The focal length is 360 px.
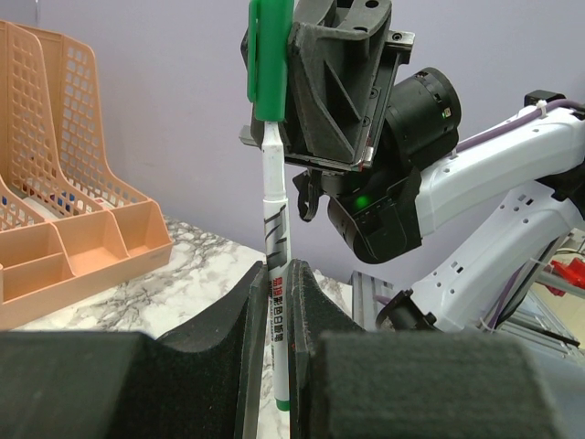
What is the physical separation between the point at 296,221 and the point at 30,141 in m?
0.476

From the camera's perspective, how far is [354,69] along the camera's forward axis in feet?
0.644

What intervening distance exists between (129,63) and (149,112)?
3.62 inches

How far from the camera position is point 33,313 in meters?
0.411

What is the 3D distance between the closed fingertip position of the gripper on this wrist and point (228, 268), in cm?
51.0

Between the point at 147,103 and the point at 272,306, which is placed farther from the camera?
the point at 147,103

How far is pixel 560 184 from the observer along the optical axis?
36.5 centimetres

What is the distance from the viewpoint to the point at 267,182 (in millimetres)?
136

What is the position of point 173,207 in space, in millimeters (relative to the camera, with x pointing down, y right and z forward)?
(-37, -262, 763)

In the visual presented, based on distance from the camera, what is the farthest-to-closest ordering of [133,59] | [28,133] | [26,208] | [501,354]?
[133,59]
[28,133]
[26,208]
[501,354]

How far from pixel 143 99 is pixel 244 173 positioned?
240mm

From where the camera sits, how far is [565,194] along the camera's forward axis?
1.185 ft

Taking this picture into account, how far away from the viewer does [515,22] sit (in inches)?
21.70

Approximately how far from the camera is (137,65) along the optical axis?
2.192 ft

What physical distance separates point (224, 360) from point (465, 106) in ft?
2.198

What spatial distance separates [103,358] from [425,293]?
1.439 ft

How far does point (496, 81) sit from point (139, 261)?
636 millimetres

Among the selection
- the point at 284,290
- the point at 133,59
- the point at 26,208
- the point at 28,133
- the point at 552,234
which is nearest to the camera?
the point at 284,290

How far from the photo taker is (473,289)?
1.312ft

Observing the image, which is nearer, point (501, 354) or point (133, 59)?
point (501, 354)

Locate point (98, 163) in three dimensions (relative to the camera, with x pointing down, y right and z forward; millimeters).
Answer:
(-106, -343, 617)

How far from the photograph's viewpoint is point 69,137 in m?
0.641

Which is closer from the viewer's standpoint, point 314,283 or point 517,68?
point 314,283

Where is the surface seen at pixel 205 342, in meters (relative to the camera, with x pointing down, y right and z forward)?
(0.023, -0.017, 0.068)

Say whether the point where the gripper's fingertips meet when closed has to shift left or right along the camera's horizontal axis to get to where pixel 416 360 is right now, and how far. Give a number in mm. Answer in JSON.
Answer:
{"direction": "right", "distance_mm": 18}

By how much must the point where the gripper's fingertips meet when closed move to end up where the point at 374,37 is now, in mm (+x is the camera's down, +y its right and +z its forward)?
(-124, 52, 52)

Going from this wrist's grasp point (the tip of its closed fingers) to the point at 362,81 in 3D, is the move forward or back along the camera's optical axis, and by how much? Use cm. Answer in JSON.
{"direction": "forward", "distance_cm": 4.7}
